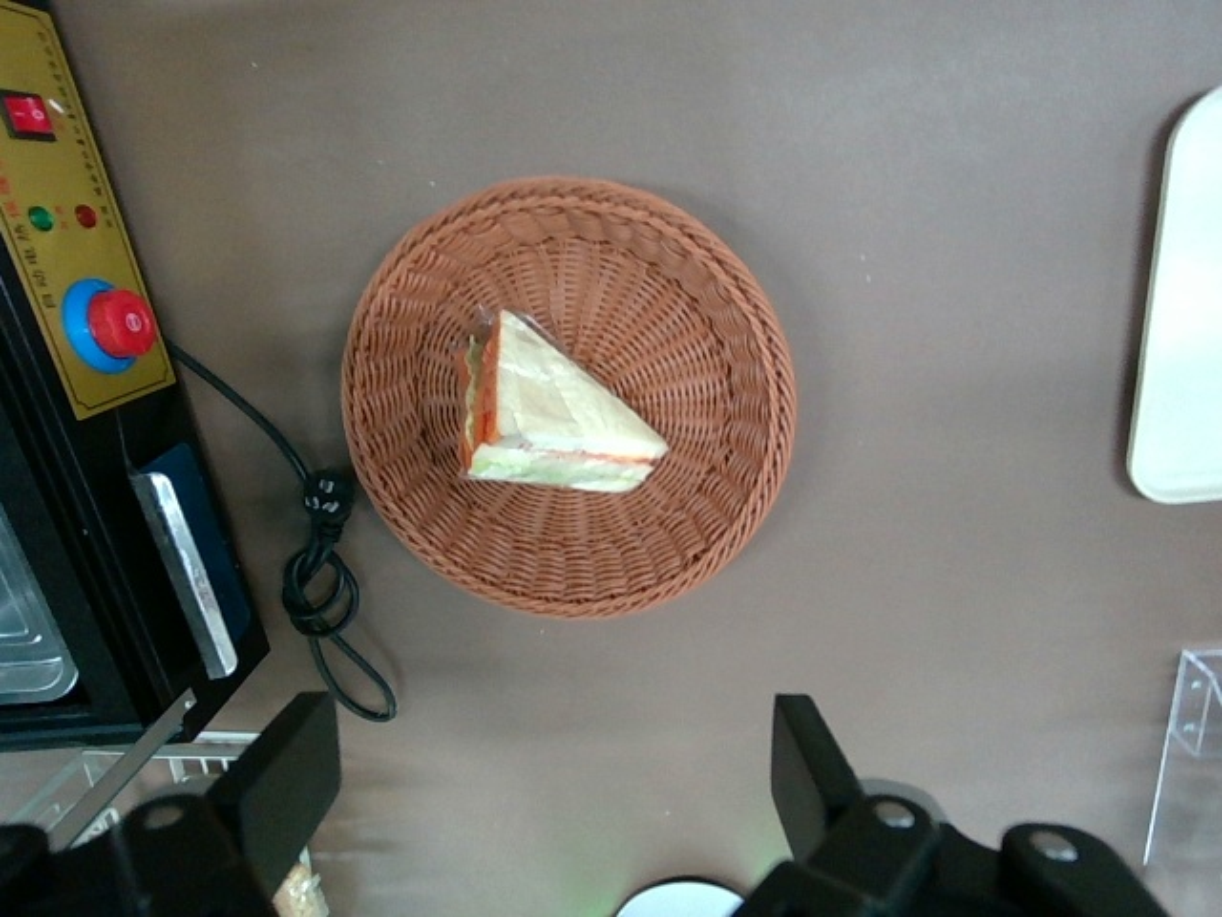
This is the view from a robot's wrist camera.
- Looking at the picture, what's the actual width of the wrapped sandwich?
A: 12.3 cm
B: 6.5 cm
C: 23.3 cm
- A
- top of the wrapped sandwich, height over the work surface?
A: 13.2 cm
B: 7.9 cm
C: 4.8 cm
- A
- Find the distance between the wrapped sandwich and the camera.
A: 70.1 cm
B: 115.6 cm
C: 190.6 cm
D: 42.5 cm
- D
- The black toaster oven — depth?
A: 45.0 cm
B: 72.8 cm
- A
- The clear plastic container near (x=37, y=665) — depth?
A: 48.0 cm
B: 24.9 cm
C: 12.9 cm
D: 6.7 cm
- A
